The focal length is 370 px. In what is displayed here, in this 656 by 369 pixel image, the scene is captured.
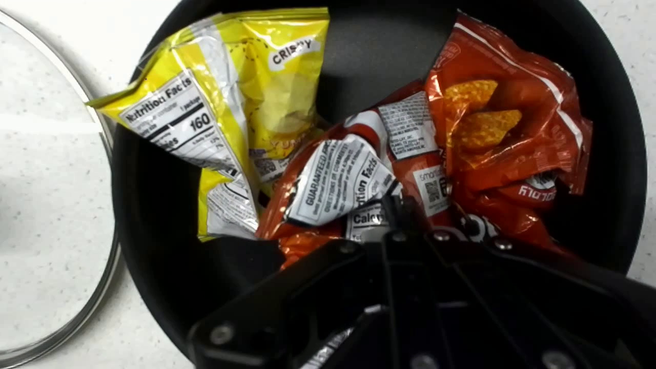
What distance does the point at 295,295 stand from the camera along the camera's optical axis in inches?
3.79

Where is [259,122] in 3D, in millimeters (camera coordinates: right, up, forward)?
(-36, 29, 187)

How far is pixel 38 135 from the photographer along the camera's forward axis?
269 mm

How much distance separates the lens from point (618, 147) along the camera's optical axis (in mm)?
191

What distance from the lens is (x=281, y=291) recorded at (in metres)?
0.098

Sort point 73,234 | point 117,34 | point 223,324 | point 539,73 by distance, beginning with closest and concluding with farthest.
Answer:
point 223,324 < point 539,73 < point 117,34 < point 73,234

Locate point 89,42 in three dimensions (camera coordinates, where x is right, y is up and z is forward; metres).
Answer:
(-0.166, 0.095, 0.257)

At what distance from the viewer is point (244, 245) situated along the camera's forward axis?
0.264 m

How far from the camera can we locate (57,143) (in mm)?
269

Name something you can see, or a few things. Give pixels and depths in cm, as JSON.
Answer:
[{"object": "yellow bag", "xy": [267, 102], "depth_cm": 18.3}, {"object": "black frying pan", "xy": [374, 56], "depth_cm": 24.4}, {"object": "crumpled red snack bag", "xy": [353, 168], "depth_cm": 16.9}]

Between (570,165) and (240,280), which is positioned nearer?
(570,165)

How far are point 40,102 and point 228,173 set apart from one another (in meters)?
0.173

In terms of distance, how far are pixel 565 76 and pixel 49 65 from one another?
32.2 cm

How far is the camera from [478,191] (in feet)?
0.683

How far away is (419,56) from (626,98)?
4.41 inches

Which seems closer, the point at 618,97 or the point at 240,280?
the point at 618,97

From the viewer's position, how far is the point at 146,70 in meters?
0.174

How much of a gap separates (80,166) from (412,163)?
23.6cm
